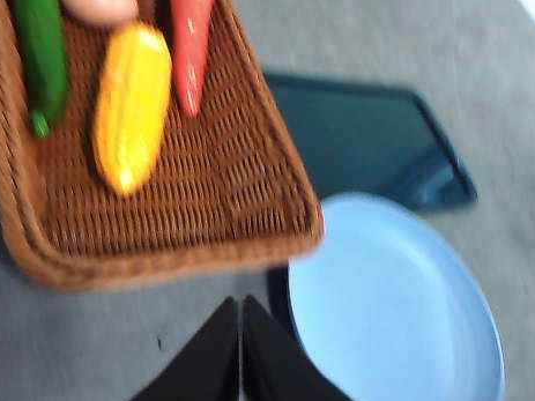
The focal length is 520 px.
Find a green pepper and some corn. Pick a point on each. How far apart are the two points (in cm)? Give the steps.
Green pepper: pixel (36, 7), depth ≈ 35.8 cm
Corn: pixel (135, 73), depth ≈ 34.8 cm
Difference across the image ≈ 8.3 cm
Depth difference = 35.8 − 34.8 = 1.0 cm
Total distance = √(difference across the image² + depth difference²) = √(8.3² + 1.0²) = 8.4 cm
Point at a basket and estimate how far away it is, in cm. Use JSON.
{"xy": [228, 201], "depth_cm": 38.8}
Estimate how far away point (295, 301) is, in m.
0.37
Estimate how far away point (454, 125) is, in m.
0.65
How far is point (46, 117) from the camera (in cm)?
32.1
